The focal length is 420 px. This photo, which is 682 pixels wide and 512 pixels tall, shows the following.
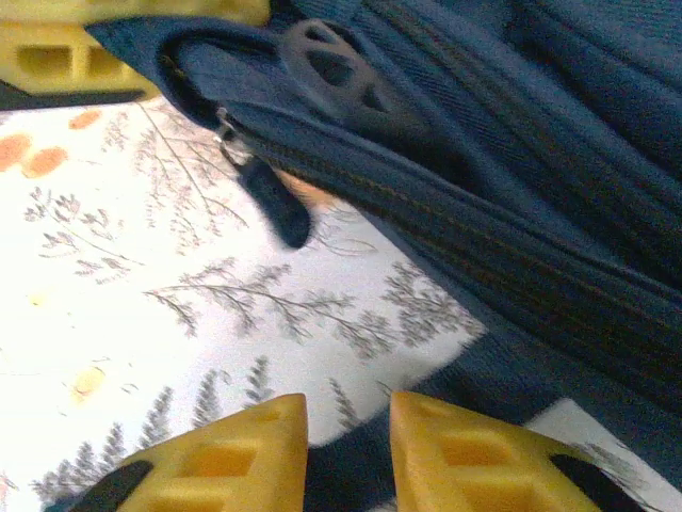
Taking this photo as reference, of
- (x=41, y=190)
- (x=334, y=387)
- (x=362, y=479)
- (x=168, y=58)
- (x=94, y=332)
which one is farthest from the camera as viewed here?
(x=41, y=190)

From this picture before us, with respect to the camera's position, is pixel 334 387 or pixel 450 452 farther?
pixel 334 387

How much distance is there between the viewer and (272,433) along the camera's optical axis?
0.072m

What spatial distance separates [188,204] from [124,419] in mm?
103

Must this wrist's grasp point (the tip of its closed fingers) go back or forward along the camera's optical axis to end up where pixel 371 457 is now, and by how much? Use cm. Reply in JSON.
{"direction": "forward", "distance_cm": 3.2}

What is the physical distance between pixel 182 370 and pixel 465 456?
0.393 ft

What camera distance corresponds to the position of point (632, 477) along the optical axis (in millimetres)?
115

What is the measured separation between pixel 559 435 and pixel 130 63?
0.489 ft

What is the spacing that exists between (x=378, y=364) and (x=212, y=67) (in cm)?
10.7

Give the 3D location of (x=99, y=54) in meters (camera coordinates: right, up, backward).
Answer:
(-0.054, 0.044, -0.091)

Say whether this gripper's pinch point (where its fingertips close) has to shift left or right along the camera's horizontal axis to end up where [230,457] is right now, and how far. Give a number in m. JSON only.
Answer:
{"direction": "left", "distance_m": 0.021}

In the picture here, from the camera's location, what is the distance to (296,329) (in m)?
0.159

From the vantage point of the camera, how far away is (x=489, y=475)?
0.059m

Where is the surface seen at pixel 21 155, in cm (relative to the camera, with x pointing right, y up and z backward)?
(-20.5, 6.4, -26.1)

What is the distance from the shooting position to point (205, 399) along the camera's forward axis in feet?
0.494

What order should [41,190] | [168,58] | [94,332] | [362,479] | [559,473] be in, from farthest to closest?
1. [41,190]
2. [94,332]
3. [362,479]
4. [168,58]
5. [559,473]

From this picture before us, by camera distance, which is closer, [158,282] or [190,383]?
[190,383]

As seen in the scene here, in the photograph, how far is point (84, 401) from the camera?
159 millimetres

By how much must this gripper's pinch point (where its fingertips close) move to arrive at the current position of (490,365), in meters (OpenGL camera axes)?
(0.046, 0.000, -0.040)

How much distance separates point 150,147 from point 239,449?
0.215 m

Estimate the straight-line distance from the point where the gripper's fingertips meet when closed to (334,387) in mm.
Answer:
52

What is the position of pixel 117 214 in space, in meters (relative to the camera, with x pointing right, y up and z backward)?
(-0.117, 0.021, -0.213)

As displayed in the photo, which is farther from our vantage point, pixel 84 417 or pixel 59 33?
pixel 84 417

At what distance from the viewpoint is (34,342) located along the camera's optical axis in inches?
7.03

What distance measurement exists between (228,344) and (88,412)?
0.058 m

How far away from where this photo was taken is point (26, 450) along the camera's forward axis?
152 millimetres

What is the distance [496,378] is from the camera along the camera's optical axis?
5.16 inches
